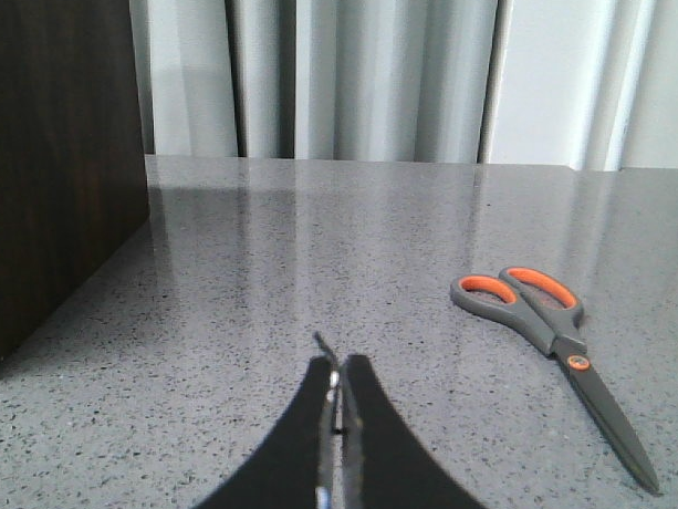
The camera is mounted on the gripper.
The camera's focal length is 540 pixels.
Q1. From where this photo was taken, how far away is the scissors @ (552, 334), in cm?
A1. About 31.1 centimeters.

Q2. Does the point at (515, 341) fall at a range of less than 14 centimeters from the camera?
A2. No.

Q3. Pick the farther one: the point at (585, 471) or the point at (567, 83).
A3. The point at (567, 83).

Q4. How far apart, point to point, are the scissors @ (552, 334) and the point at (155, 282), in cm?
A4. About 25.9 centimeters.

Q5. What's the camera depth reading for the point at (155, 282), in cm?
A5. About 37.7 centimeters.

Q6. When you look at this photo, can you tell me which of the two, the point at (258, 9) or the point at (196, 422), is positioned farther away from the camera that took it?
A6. The point at (258, 9).

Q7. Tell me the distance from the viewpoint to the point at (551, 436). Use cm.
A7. About 24.8 centimeters.

